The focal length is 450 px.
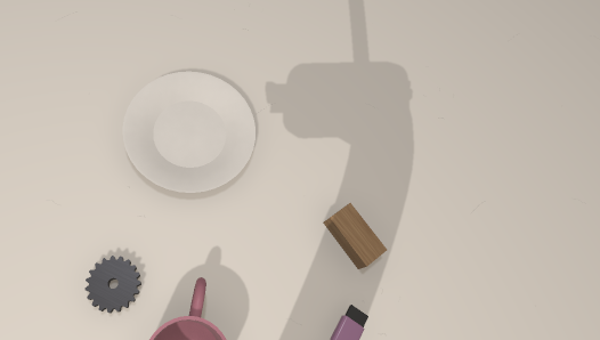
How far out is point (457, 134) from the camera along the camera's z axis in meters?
0.629

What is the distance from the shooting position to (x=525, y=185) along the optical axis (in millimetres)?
628

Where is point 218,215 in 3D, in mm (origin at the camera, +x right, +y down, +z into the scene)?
(-94, 51, 507)

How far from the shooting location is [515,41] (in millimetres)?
713

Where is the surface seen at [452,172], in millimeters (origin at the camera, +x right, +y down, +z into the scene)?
(189, 2, 606)

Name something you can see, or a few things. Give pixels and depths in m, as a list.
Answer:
- block (355, 236): 0.515 m
- gear (104, 280): 0.439 m
- plate (188, 131): 0.525 m
- plug (348, 331): 0.493 m

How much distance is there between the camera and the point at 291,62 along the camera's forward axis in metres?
0.600

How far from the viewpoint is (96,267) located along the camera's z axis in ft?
1.445

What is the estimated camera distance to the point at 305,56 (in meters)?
0.609

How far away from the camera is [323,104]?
591 mm

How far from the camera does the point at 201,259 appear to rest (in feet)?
1.595

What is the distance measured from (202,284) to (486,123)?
443mm
